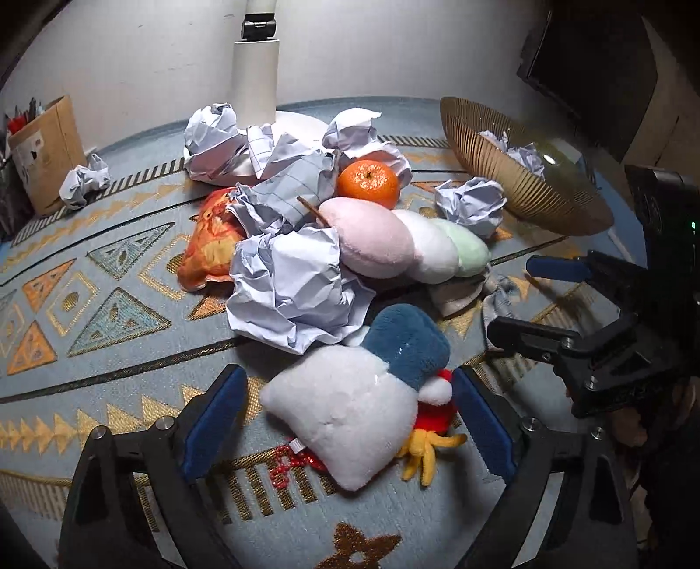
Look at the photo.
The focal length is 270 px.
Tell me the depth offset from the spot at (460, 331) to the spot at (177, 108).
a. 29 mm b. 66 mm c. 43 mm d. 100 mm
b
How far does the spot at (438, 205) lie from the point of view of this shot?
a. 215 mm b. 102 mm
a
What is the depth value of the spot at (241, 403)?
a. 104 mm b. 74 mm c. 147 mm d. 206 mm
a
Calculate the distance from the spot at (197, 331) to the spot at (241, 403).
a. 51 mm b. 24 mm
a
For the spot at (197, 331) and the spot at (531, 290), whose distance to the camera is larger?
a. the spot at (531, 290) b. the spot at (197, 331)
a
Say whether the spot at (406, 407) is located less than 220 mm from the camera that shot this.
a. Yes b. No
a
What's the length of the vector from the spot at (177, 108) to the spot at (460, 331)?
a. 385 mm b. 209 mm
a
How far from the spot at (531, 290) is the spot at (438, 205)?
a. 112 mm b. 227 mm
a
